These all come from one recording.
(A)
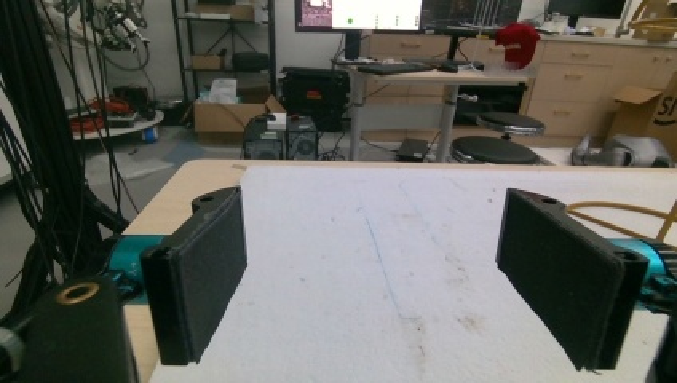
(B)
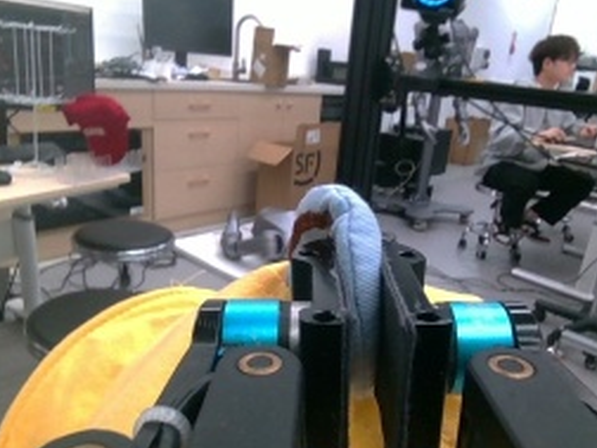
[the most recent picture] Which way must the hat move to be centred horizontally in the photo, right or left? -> right
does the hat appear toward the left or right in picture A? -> right
